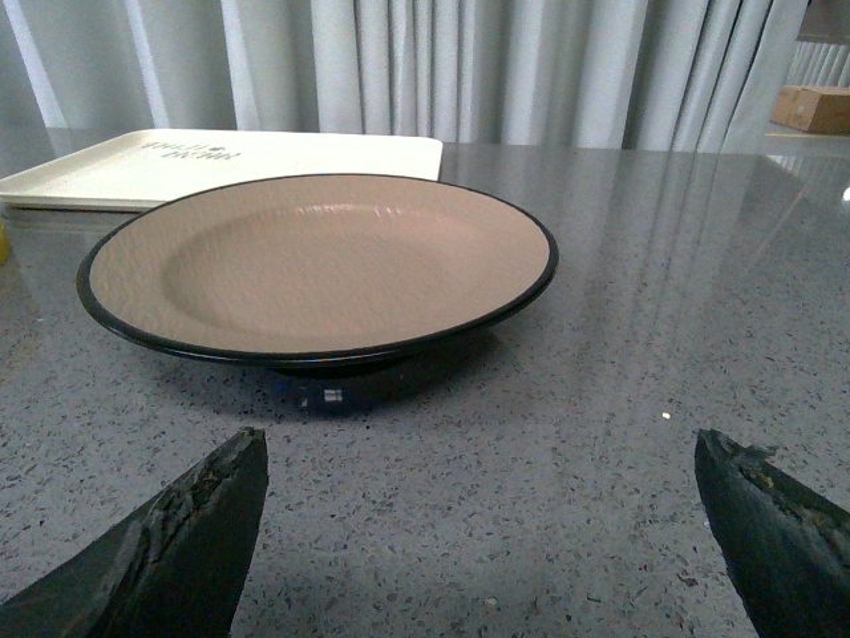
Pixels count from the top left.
If I wanted my jaws lined up with the bare plate at column 311, row 271, how far would I slide sideways? Tell me briefly. 7.2 cm left.
What is the remaining forward travel for the fingers to reach the bare plate at column 311, row 271? Tell me briefly. It's 19.6 cm.
